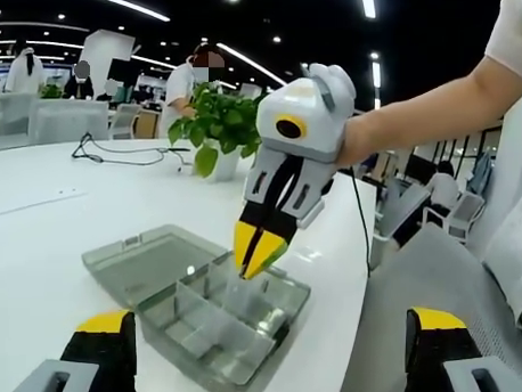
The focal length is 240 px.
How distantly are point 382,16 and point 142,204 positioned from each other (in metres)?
3.751

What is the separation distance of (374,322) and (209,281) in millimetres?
228

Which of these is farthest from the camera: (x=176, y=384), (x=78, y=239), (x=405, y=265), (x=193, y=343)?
(x=405, y=265)

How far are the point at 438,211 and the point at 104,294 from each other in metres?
2.550

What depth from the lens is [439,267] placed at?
24.8cm

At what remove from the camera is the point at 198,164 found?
67.7 centimetres

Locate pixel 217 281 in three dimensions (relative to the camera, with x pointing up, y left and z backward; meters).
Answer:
(-0.107, 0.056, -0.284)

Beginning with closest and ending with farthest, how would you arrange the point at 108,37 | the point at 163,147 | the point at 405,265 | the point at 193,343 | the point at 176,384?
1. the point at 176,384
2. the point at 193,343
3. the point at 405,265
4. the point at 163,147
5. the point at 108,37

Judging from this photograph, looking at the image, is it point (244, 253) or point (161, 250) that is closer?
point (244, 253)

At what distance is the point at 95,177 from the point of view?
1.724 ft

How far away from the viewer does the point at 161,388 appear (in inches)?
5.54

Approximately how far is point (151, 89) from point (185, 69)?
393.1 cm

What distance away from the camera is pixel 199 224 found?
0.448m

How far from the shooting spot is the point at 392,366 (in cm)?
17.7

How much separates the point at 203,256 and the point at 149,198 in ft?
0.902

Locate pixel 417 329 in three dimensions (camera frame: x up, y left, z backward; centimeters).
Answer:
(-5.6, -6.6, -7.4)

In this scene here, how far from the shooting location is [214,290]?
11.02 inches

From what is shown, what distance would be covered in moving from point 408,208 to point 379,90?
447.0cm

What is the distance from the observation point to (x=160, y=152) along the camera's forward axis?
3.168 ft

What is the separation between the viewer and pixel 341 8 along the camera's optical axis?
2555 mm

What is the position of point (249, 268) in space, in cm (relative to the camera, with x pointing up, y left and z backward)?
(-6.3, 1.1, -20.2)

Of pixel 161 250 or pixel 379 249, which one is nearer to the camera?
pixel 161 250

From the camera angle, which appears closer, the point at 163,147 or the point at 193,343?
the point at 193,343
